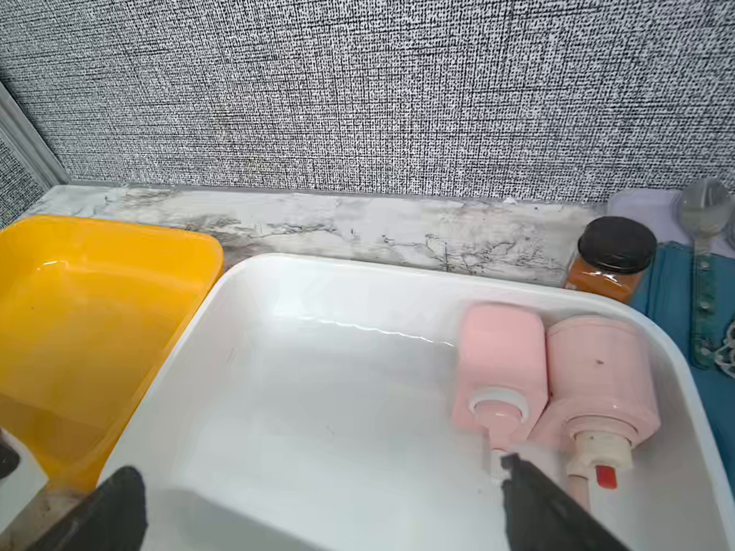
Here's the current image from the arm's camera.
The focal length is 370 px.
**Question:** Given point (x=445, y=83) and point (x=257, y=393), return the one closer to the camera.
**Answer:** point (x=257, y=393)

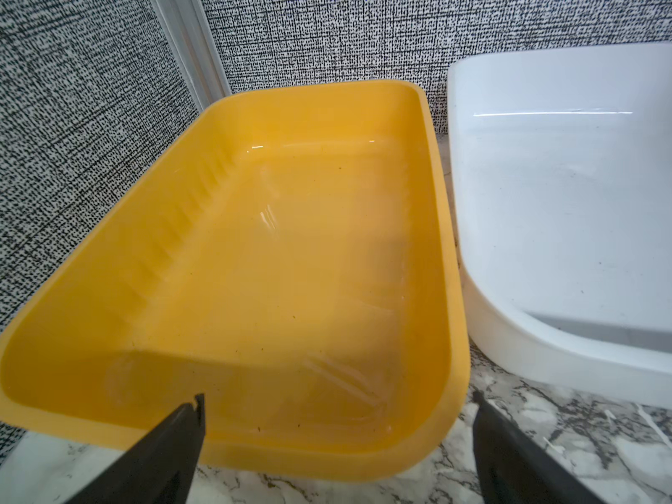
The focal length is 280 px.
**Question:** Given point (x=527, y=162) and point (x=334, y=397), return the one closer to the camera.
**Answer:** point (x=334, y=397)

